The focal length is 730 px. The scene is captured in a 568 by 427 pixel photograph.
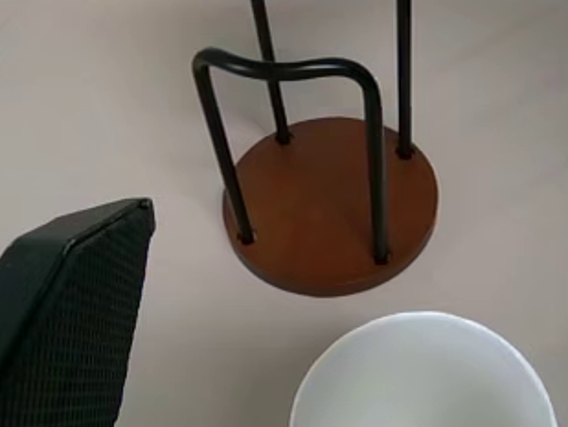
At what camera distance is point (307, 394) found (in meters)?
0.221

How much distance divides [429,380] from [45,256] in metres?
0.189

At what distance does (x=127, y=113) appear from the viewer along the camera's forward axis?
419 mm

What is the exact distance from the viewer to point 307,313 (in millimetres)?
327

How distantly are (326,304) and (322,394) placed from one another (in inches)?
4.00

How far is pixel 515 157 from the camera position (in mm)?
360

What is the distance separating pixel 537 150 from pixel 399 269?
0.329 feet

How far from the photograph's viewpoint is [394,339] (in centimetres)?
23.1

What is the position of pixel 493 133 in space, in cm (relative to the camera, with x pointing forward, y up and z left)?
(37.1, 4.2, -10.9)

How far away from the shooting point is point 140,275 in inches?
3.93

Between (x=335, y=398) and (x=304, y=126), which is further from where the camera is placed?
(x=304, y=126)

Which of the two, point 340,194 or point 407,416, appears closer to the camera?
point 407,416

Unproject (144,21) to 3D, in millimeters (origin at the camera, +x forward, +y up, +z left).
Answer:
(469, 125, 90)

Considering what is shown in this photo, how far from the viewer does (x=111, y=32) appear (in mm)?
467

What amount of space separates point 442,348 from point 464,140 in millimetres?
168

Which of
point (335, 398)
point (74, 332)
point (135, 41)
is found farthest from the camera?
point (135, 41)

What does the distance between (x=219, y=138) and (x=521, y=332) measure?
0.493 ft

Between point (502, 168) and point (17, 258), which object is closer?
point (17, 258)

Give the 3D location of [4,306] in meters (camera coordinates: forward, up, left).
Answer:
(0.070, -0.009, 0.026)

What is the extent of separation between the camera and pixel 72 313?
0.247 ft

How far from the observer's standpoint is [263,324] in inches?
12.88

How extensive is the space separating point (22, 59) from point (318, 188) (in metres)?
0.229

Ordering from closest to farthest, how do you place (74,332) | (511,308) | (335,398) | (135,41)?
1. (74,332)
2. (335,398)
3. (511,308)
4. (135,41)
